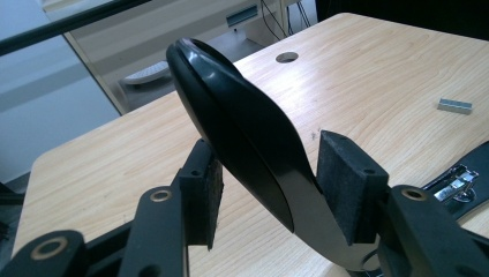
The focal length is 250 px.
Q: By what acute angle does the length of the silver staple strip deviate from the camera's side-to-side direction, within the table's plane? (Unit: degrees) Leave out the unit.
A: 35
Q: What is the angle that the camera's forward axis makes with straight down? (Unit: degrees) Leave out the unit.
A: 48
